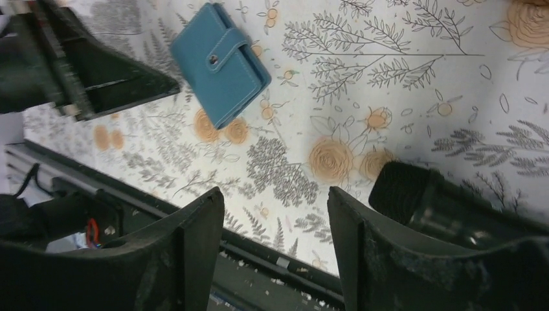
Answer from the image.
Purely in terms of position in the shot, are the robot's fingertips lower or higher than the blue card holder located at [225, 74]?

lower

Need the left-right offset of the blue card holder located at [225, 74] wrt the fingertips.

1.9 inches to the left

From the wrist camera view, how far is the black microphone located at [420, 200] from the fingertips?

approximately 3.8 inches

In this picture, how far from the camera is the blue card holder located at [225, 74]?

approximately 10.6 inches

